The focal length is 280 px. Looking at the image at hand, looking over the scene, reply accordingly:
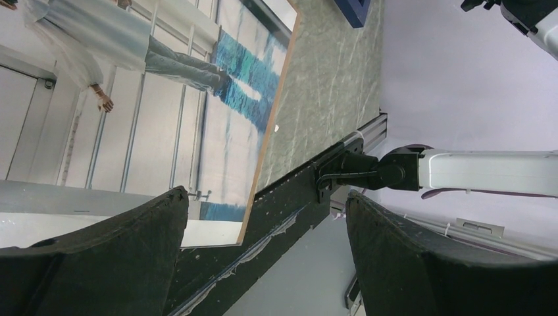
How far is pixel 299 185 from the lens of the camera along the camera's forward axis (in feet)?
1.466

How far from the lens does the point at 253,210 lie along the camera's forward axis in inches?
14.35

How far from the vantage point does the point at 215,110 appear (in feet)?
0.926

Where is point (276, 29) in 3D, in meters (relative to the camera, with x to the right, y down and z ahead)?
(-0.002, -0.154, 0.335)

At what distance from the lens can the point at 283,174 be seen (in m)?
0.408

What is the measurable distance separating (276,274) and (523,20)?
462 mm

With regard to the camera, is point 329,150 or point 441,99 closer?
point 329,150

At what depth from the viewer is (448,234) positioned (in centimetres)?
71.2

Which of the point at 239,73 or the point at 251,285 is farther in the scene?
the point at 251,285

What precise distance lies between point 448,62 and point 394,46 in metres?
0.128

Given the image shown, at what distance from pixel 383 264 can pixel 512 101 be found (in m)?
0.693

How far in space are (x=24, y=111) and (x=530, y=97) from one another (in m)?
0.782

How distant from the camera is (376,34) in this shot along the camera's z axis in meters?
0.612

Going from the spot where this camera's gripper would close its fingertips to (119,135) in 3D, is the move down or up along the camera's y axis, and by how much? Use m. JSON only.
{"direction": "up", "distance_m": 0.035}

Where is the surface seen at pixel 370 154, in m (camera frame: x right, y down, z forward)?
(0.224, -0.013, 0.693)

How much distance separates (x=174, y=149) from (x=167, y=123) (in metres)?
0.024

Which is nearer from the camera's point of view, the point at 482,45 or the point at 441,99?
the point at 482,45

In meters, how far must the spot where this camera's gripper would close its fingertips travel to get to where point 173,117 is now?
0.139

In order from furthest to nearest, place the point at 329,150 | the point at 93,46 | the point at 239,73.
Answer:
the point at 329,150
the point at 239,73
the point at 93,46

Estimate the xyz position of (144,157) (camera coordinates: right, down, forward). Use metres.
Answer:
(-0.109, -0.002, 0.231)

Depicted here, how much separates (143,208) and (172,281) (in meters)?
0.205

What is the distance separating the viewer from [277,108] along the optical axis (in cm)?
37.2

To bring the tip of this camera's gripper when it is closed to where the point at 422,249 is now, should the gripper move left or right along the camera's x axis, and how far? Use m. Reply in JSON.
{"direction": "right", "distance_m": 0.043}

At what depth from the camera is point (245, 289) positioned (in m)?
0.370

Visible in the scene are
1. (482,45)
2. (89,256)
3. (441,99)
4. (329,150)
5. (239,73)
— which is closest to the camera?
(89,256)

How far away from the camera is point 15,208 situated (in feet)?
0.560

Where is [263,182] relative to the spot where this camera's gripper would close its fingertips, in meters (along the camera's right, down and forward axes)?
(-0.013, 0.013, 0.224)
